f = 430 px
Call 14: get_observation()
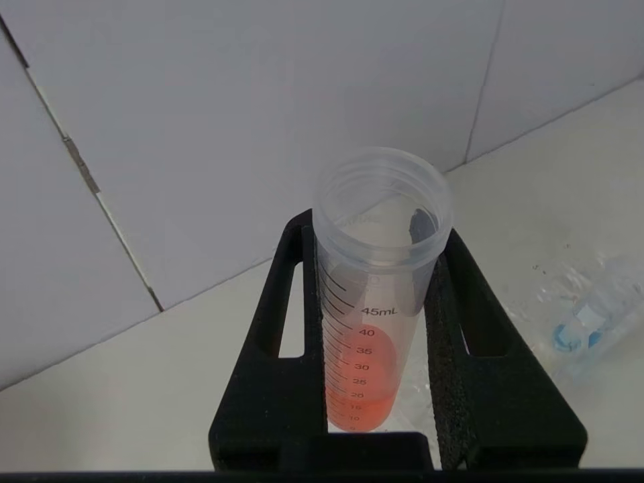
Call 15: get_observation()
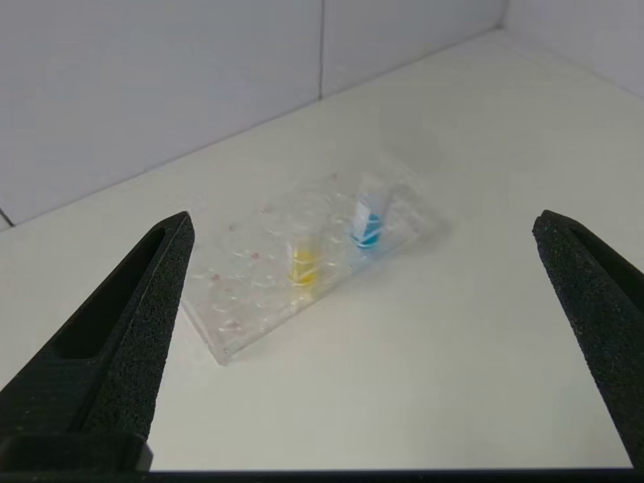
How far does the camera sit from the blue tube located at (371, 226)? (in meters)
about 0.394 metres

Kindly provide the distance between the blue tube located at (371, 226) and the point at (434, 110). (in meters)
about 0.301 metres

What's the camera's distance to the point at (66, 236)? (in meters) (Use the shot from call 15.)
about 0.455 metres

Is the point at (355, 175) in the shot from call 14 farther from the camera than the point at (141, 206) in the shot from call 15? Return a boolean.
false

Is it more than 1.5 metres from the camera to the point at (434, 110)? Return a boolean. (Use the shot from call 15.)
false

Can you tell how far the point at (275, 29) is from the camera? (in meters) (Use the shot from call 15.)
about 0.487 metres

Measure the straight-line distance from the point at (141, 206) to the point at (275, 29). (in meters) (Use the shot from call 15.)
about 0.249 metres

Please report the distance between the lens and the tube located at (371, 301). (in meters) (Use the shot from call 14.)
about 0.107 metres

